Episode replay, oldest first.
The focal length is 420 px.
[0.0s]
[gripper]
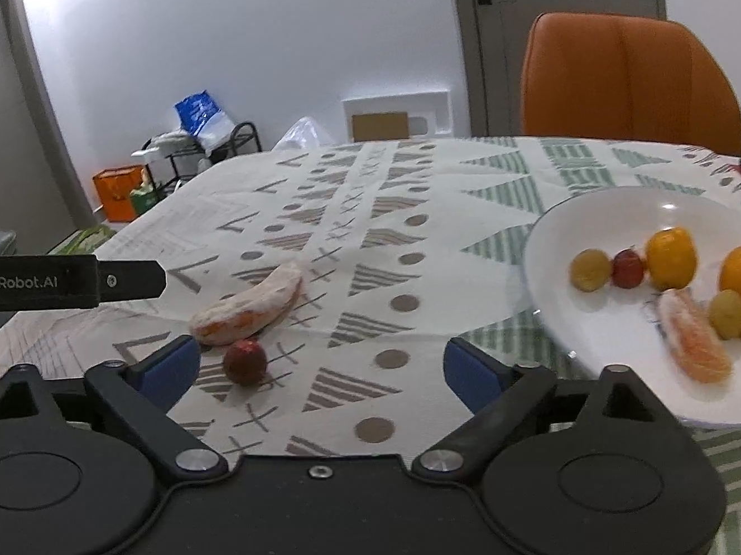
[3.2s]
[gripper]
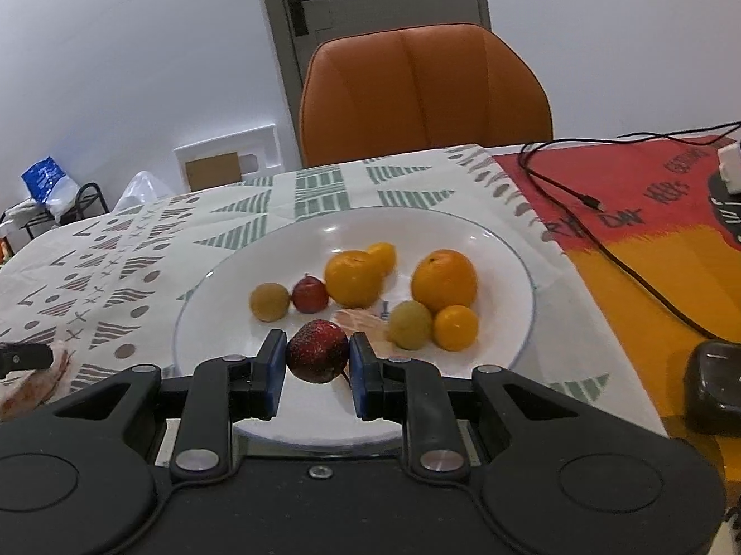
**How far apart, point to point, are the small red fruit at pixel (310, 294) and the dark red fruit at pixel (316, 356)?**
5.7in

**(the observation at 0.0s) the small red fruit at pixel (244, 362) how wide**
1.0in

